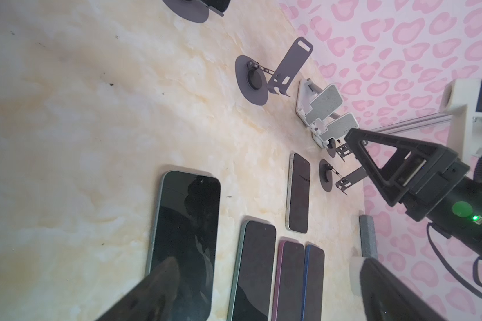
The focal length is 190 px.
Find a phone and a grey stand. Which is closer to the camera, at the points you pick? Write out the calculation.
Phone: at (186, 220), depth ≈ 20.9 cm
Grey stand: at (189, 8), depth ≈ 26.7 cm
Compare the depths: 20.9 < 26.7
Closer to the camera: phone
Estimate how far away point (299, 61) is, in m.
0.309
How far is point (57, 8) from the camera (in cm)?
16.1
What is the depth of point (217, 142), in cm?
26.8
